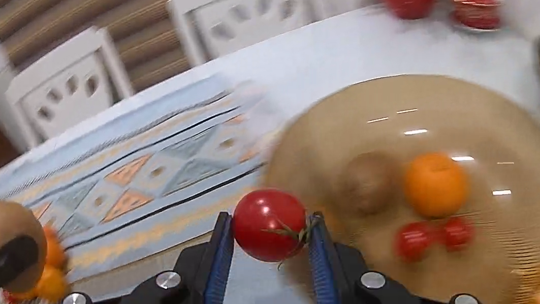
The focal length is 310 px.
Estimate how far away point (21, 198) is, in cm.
44.4
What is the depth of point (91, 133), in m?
0.57
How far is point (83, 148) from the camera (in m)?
0.52
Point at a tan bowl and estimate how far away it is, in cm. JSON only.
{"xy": [405, 117], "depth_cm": 31.8}
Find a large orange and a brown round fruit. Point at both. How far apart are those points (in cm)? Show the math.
Large orange: pixel (436, 183), depth: about 23.2 cm
Brown round fruit: pixel (368, 181), depth: about 26.1 cm
Gap in the image plane: about 5.2 cm
Depth gap = 26.1 - 23.2 = 2.9 cm
Straight-line distance = sqrt(gap in the image plane^2 + depth gap^2) = sqrt(5.2^2 + 2.9^2) = 6.0 cm
